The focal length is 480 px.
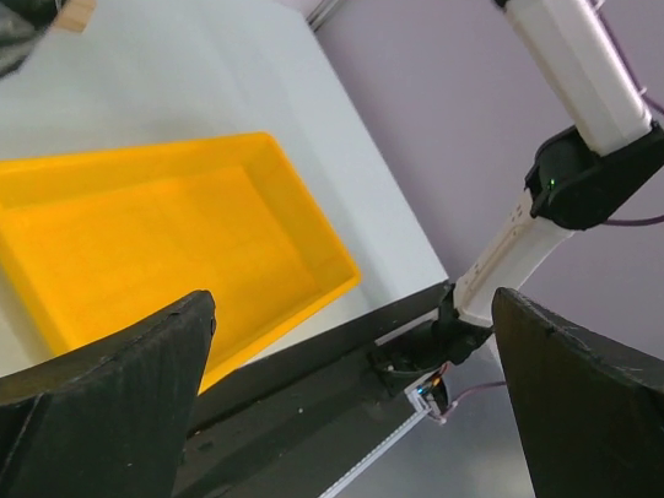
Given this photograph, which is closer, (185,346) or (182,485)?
(185,346)

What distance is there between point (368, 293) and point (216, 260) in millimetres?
275

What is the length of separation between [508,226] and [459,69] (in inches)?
21.85

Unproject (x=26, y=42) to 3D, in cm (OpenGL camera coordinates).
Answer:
(-27.5, 18.6, -44.0)

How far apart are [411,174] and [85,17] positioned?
68.6cm

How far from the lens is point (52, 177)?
0.443 metres

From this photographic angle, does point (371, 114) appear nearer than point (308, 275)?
No

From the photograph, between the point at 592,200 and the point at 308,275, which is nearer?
the point at 592,200

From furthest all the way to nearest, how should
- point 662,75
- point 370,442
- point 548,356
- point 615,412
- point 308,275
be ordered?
point 662,75
point 308,275
point 370,442
point 548,356
point 615,412

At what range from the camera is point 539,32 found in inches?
14.52

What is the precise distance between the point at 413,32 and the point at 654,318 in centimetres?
75.4

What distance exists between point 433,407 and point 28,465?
70.6 centimetres

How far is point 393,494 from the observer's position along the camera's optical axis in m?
0.589

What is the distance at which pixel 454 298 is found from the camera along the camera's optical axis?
65.3 cm

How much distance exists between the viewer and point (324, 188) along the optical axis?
82.1 cm

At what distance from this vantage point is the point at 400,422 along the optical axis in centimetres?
66.2

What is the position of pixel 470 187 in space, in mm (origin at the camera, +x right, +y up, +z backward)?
(295, 132, -1001)

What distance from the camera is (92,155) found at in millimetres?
465

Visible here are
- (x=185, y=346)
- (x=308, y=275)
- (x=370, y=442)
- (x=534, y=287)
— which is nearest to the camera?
(x=185, y=346)

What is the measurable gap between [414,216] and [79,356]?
3.085ft

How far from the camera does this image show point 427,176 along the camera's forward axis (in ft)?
3.440

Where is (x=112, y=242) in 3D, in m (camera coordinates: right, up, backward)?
(-0.223, 0.007, -0.499)

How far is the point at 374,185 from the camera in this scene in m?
0.953
